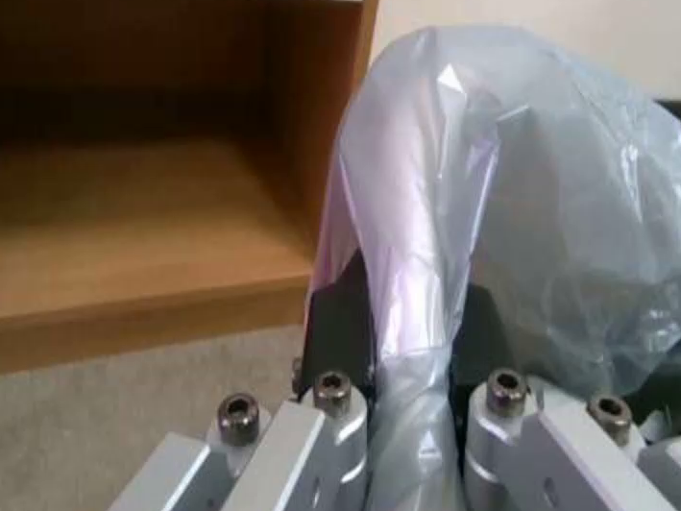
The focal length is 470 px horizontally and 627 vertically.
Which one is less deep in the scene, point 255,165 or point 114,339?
point 114,339
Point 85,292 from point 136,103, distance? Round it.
25 cm
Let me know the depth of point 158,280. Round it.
45 cm
